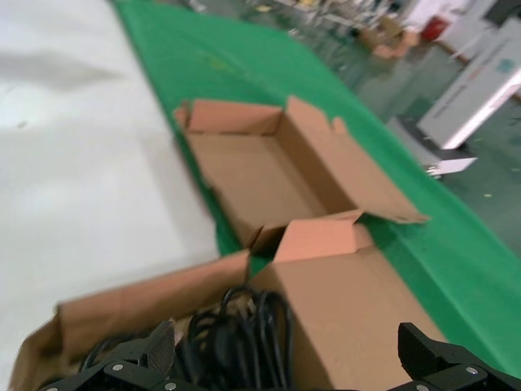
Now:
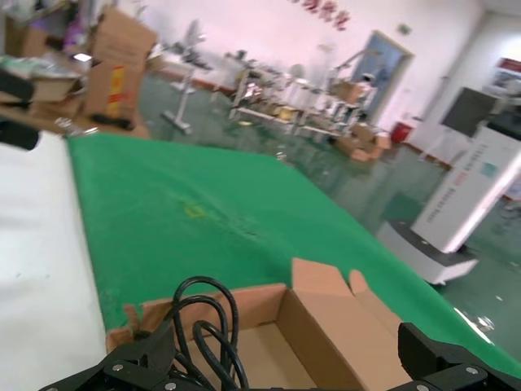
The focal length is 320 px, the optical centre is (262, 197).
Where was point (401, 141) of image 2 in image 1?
[434, 39]
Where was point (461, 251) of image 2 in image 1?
[461, 149]
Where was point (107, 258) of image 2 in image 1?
[162, 84]
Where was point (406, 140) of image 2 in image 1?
[439, 38]
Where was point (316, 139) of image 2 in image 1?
[338, 32]
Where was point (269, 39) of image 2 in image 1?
out of view
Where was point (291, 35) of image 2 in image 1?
out of view
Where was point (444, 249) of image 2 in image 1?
[445, 145]
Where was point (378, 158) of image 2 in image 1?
[402, 56]
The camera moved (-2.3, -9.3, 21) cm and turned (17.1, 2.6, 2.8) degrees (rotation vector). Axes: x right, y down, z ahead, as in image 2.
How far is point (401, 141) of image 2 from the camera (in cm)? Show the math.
Same point in image 1: (434, 39)
Lens distortion: small
Without the rotation = (434, 39) rotated by (-17.1, -2.6, -2.8) degrees = (396, 141)
Parallax in x = 396 - 401 = -5 px, too small to triangulate
Estimated depth: about 644.4 cm
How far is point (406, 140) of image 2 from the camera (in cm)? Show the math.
Same point in image 1: (439, 38)
Lens distortion: small
Without the rotation = (439, 38) rotated by (-17.1, -2.6, -2.8) degrees = (400, 140)
Parallax in x = 400 - 406 = -6 px, too small to triangulate
Estimated depth: about 647.6 cm
